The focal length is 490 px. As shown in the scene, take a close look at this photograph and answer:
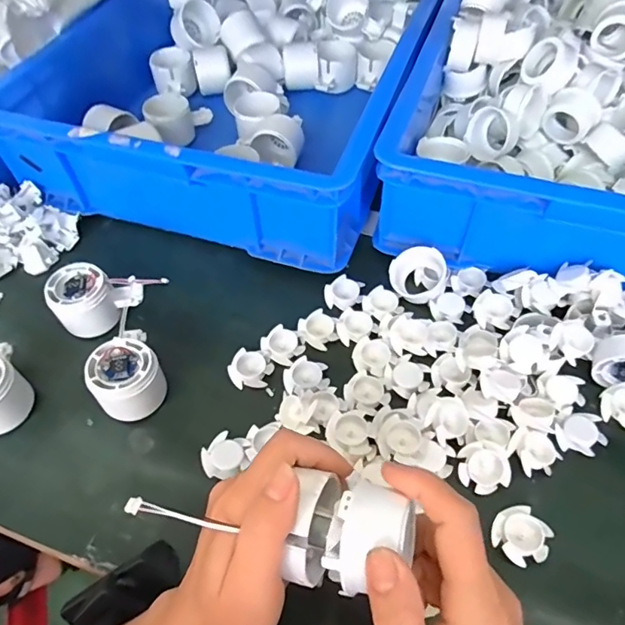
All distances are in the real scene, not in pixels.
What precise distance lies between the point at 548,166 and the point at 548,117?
0.165 ft

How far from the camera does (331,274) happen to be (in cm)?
51.5

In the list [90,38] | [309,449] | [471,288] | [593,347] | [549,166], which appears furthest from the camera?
[90,38]

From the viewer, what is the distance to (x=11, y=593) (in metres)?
0.788

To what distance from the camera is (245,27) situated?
0.718 m

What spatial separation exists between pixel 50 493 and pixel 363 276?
346 mm

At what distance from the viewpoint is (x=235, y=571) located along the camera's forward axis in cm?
20.6

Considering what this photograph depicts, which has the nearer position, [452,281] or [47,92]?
[452,281]

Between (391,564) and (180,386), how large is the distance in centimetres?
29.8

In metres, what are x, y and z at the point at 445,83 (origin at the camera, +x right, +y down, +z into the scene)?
(0.161, -0.274, 0.622)

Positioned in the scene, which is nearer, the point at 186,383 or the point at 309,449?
the point at 309,449

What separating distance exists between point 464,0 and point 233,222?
0.393 meters

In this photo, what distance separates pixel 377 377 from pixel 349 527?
23.5 centimetres

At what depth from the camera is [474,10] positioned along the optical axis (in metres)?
0.613

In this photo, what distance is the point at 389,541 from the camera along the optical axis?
0.681ft

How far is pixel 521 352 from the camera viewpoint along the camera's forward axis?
17.10 inches

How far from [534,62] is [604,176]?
0.149 m

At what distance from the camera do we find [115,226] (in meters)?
0.589

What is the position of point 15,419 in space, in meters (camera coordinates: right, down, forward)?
(-0.263, 0.096, 0.426)

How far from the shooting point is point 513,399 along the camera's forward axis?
1.344 ft

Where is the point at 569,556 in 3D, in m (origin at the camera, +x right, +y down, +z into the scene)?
(0.190, 0.181, 0.350)

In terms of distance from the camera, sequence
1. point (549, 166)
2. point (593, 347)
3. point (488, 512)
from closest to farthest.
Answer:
1. point (488, 512)
2. point (593, 347)
3. point (549, 166)

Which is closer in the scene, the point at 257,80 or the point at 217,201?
the point at 217,201
